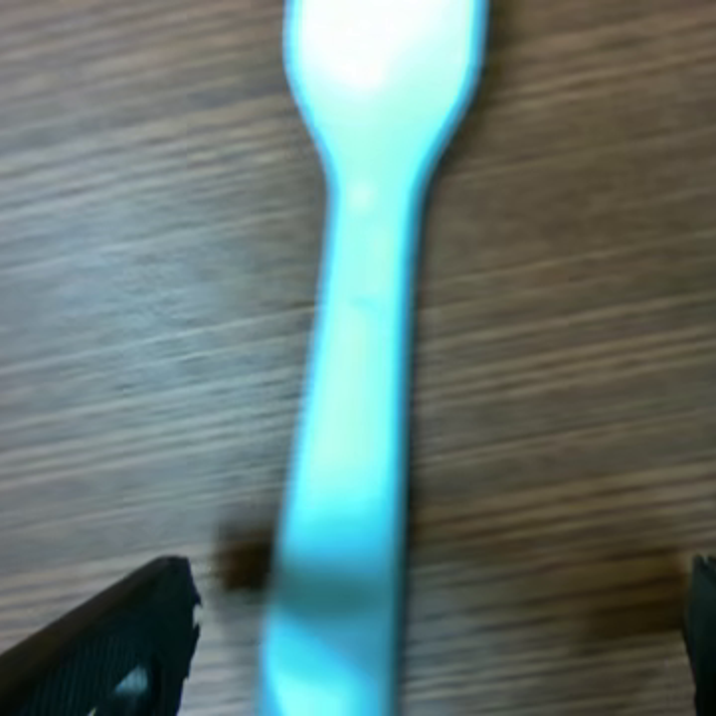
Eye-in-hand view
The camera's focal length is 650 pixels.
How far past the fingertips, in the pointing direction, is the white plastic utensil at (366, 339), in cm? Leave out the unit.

2.0

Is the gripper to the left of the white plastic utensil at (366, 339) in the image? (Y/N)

N

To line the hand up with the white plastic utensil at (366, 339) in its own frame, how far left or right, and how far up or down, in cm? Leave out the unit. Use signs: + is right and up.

[-1.1, 3.1]

